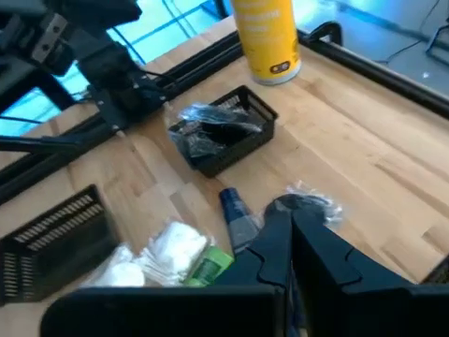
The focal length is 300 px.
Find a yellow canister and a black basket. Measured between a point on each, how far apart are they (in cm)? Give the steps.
Yellow canister: pixel (264, 17), depth ≈ 49.4 cm
Black basket: pixel (65, 242), depth ≈ 47.2 cm
Gap in the image plane ≈ 48.1 cm
Depth gap = 49.4 - 47.2 = 2.2 cm
Total distance = sqrt(gap in the image plane^2 + depth gap^2) = sqrt(48.1^2 + 2.2^2) = 48.2 cm
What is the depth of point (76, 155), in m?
0.593
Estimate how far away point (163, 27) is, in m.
2.887
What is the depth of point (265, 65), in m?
0.570
